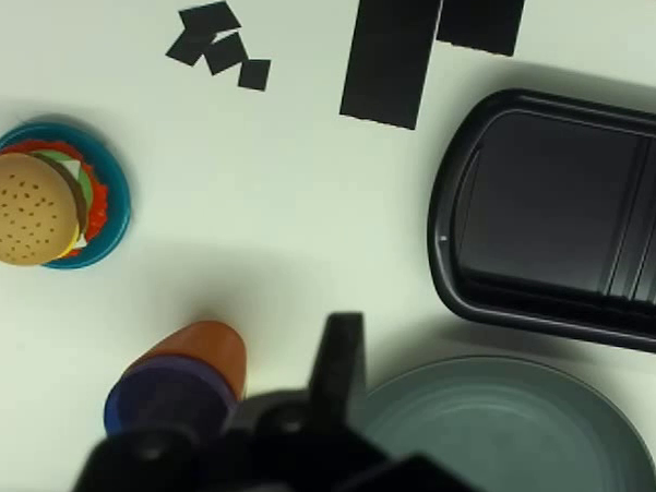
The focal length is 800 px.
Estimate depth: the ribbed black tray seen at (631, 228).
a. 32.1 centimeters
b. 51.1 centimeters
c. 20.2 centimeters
b
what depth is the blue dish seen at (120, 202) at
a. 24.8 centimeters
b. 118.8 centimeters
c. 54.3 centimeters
c
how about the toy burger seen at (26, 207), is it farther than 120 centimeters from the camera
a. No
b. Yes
a
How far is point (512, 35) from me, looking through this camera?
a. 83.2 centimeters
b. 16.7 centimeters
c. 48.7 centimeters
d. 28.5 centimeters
c
